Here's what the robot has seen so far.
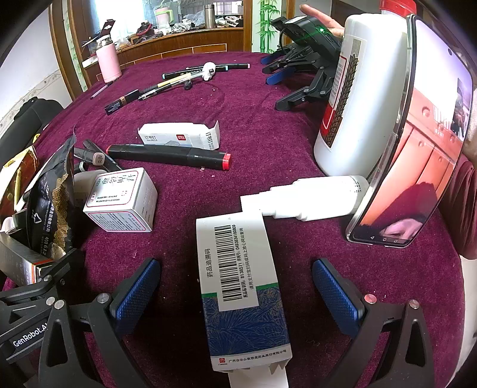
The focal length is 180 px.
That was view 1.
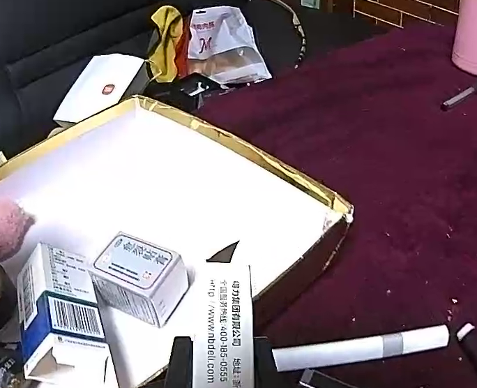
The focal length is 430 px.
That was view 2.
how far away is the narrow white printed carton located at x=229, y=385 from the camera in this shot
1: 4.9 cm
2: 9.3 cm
2

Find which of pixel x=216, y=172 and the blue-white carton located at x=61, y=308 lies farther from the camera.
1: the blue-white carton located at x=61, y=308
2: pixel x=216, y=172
2

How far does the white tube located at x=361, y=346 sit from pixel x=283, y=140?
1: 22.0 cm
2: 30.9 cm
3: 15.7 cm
1

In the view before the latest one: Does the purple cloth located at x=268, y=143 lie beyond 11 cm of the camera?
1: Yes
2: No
1

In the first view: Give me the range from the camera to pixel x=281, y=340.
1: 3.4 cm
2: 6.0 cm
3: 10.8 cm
2

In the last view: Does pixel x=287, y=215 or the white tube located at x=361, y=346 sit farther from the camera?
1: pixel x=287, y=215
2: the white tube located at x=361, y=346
1

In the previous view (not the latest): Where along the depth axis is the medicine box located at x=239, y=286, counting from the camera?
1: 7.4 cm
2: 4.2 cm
1

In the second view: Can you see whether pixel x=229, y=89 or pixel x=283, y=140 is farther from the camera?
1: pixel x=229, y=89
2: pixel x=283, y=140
1

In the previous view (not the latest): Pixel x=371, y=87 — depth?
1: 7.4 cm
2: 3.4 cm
1

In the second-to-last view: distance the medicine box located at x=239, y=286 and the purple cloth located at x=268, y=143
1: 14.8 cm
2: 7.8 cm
1

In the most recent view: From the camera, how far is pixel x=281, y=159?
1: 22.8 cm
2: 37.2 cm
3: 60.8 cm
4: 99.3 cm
2

